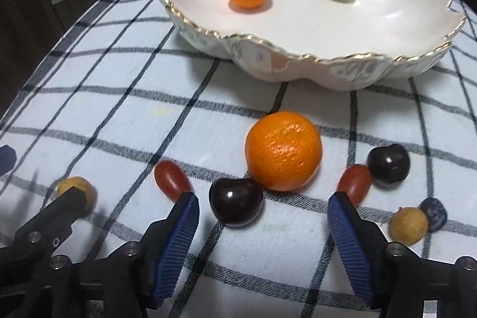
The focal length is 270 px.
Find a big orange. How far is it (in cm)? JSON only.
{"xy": [283, 157], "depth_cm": 13.5}
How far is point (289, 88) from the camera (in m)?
0.204
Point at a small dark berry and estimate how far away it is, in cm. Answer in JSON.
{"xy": [433, 213], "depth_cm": 12.7}
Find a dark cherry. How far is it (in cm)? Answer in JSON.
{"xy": [235, 200], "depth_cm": 13.1}
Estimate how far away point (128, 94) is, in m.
0.201
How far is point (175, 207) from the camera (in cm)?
10.3
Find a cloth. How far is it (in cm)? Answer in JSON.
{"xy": [128, 102], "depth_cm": 19.6}
